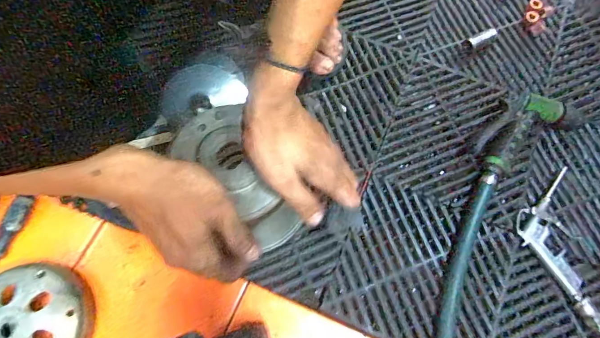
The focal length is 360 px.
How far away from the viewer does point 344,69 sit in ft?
1.759

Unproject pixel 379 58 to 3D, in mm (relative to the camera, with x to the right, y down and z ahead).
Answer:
(126, -171, 537)

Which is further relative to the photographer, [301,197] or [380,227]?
[380,227]

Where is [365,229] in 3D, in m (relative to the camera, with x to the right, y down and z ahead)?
(0.088, 0.079, 0.465)

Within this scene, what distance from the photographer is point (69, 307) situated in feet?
1.362

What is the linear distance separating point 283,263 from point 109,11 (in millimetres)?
326

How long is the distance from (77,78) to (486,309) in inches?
20.08

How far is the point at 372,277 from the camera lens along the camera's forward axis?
446 mm

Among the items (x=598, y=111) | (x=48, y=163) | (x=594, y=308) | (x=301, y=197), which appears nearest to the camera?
(x=301, y=197)

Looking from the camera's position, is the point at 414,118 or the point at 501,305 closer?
the point at 501,305

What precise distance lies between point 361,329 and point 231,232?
0.225 meters

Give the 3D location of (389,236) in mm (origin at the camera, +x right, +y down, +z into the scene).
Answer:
(119, 88, 464)

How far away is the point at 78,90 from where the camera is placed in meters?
0.345

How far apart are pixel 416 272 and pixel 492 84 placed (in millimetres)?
310

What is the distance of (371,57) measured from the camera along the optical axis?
21.25 inches

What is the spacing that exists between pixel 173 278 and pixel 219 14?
311 mm

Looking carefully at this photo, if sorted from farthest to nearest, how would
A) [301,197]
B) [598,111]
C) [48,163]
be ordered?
[598,111], [48,163], [301,197]

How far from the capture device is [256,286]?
447 mm

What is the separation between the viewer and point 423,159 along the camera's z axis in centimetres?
49.4

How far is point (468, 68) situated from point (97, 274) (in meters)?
0.583

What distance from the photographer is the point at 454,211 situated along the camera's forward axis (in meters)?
0.465

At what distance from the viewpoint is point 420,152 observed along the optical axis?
496 mm

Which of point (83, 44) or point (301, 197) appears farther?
point (83, 44)
